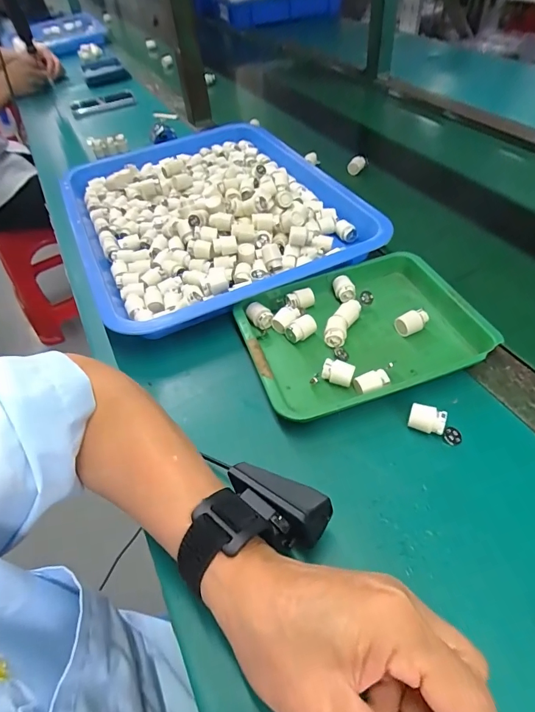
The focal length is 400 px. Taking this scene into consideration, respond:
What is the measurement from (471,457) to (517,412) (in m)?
0.07

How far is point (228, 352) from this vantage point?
0.41 metres

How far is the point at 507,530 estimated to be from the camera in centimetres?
27.9

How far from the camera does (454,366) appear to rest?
0.35 m

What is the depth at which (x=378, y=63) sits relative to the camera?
0.93 metres

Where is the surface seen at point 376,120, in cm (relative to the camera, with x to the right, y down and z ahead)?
(29.1, -62.8, 106.5)

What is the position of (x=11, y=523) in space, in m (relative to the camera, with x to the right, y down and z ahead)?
(-0.151, 0.099, 0.237)

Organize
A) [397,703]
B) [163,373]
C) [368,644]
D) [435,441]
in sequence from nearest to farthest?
[368,644], [397,703], [435,441], [163,373]

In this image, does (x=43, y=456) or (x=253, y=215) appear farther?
(x=253, y=215)

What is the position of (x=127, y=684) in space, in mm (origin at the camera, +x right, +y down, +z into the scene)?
(-92, 216, 262)

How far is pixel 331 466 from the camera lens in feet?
1.04

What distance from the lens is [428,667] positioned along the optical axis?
158 millimetres

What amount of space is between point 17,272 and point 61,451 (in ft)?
5.38

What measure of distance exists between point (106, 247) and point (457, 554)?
1.624 ft

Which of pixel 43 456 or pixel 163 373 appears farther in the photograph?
pixel 163 373

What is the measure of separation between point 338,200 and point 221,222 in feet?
0.56

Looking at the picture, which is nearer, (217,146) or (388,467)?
(388,467)

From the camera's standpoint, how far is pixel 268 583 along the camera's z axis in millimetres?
190

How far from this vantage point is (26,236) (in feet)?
4.18

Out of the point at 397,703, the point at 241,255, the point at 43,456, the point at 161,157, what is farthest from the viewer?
the point at 161,157

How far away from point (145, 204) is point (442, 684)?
59.0cm

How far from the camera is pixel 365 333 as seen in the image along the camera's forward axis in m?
0.41

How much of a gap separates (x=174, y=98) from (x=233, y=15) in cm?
71.4
